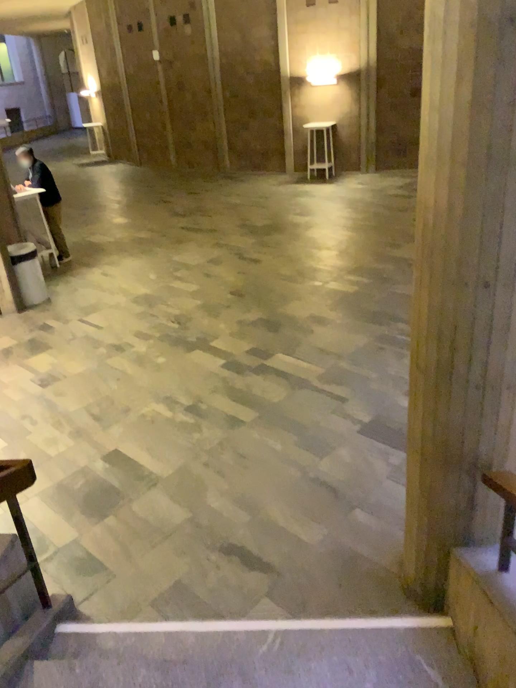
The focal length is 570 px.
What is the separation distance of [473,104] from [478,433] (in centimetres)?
125

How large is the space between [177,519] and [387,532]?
52.3 inches

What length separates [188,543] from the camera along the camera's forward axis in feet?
11.6

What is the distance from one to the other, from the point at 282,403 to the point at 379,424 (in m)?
0.86

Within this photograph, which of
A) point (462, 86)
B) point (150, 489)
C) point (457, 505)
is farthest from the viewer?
point (150, 489)

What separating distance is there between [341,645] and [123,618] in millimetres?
1148

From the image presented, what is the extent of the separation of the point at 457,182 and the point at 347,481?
2.44 metres

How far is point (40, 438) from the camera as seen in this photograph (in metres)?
4.64

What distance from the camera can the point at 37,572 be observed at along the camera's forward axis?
9.96ft

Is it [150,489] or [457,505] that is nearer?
[457,505]

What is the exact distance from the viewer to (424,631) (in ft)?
8.87

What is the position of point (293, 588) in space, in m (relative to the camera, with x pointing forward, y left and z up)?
(3.12, -0.20, -1.38)

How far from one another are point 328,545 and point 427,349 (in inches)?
63.9

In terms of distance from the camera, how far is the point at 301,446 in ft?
14.1

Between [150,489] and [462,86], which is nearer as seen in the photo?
[462,86]

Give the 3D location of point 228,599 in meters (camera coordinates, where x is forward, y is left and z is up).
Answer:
(3.08, 0.15, -1.42)

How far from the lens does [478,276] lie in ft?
6.78

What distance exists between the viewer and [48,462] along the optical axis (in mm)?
4340

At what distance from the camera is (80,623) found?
291 cm

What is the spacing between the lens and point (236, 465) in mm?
4164

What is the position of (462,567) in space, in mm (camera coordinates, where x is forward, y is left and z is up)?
(2514, -903, -1013)

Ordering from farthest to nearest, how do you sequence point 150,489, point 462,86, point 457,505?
1. point 150,489
2. point 457,505
3. point 462,86
